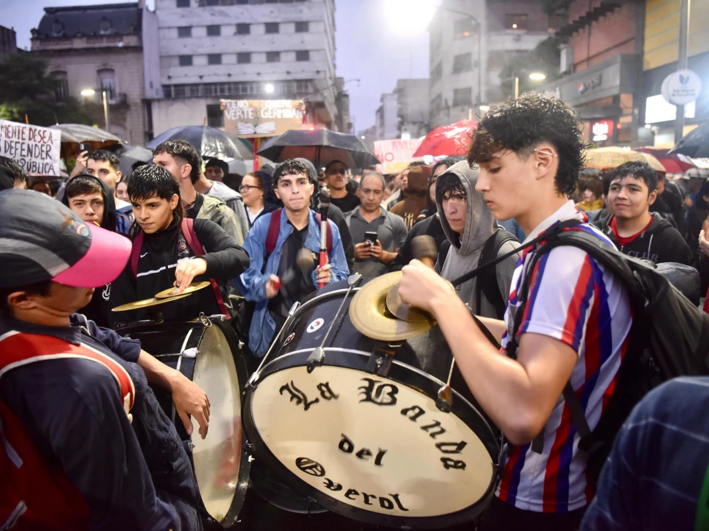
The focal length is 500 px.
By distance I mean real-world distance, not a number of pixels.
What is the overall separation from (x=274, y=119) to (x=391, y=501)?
483 inches

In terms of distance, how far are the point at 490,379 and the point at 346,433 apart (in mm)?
814

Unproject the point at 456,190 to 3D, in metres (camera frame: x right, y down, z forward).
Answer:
(0.61, -0.45, 3.02)

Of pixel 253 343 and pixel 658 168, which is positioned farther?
pixel 658 168

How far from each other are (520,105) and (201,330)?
1841 mm

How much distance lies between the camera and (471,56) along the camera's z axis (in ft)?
177

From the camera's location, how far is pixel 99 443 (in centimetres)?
132

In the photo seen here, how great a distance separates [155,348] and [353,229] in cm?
401

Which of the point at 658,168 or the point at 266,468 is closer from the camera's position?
the point at 266,468

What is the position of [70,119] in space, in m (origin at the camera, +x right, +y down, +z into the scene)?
(-20.13, -10.35, 34.96)

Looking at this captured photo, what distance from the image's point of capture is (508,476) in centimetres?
175

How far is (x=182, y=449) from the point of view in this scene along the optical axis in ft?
6.05

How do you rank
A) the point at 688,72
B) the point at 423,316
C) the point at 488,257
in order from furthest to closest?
the point at 688,72 > the point at 488,257 > the point at 423,316

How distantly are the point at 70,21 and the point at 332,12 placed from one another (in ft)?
116

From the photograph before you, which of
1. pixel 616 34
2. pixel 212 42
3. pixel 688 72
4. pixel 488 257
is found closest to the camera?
pixel 488 257

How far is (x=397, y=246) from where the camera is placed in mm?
6248

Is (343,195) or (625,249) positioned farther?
(343,195)

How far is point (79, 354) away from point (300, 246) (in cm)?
293

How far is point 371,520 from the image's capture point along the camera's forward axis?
2252 mm

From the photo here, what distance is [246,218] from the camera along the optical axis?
632 cm

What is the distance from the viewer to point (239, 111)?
1394 cm

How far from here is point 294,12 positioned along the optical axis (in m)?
53.3

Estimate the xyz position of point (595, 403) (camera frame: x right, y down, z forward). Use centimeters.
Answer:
(75, 43, 160)
